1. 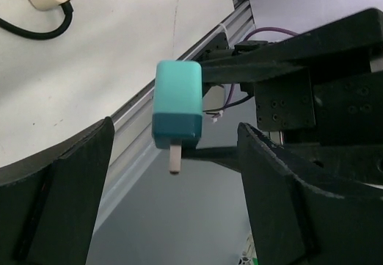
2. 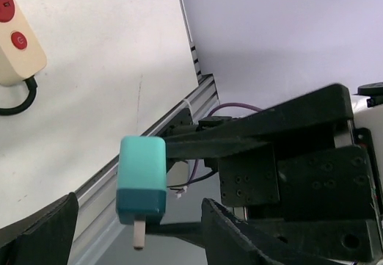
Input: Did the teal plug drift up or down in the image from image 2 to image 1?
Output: up
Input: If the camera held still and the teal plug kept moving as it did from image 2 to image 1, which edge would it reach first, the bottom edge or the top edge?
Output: the top edge
